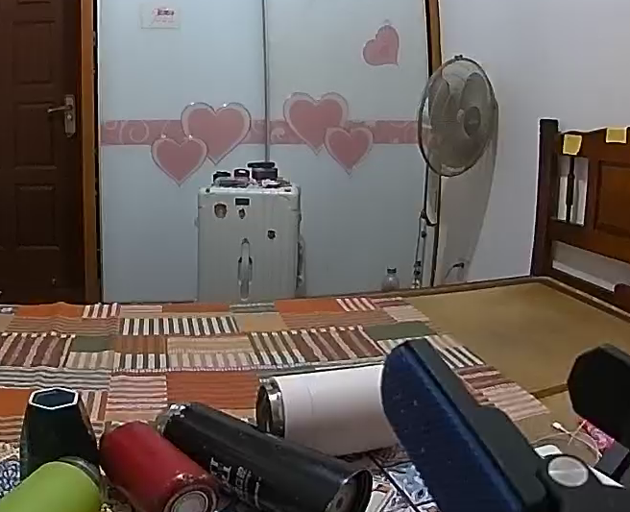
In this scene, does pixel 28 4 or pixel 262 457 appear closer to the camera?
pixel 262 457

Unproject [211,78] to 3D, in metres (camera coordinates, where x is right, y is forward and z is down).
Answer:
(-0.397, 2.252, -0.706)

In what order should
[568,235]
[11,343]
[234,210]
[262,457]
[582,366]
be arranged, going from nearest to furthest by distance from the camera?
[582,366], [262,457], [11,343], [568,235], [234,210]

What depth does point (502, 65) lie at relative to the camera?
209.4 centimetres

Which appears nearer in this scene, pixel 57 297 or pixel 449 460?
pixel 449 460

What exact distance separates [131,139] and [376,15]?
117.8cm

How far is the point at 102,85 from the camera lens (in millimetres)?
2128

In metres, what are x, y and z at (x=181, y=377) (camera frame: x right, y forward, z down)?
(-0.252, 1.121, 0.241)

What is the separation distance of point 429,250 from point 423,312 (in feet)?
2.542

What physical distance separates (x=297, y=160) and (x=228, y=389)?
1.482 m

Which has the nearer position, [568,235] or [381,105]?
[568,235]

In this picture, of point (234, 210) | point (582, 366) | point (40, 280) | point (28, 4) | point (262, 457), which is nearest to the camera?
point (582, 366)

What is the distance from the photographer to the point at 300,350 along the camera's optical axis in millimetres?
1298

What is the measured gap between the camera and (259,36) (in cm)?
227.1

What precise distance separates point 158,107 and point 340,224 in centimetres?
90.5

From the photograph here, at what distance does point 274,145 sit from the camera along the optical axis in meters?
2.381

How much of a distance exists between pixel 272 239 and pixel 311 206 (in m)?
0.479

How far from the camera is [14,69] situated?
8.107 ft

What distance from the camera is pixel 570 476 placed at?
0.081 m

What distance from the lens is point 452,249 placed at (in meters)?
2.539

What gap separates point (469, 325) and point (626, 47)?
889 mm

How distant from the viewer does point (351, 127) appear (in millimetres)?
2462

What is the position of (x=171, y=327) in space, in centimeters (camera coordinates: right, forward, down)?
(-34.0, 139.1, 17.4)
